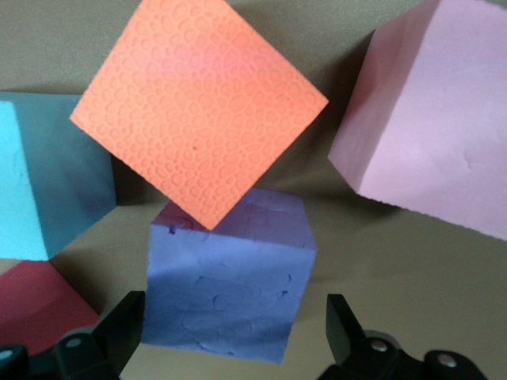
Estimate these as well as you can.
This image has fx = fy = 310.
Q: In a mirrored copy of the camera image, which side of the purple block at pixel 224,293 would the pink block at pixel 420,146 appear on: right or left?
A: Left.
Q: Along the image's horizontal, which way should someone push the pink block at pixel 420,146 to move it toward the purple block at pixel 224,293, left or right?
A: Left.
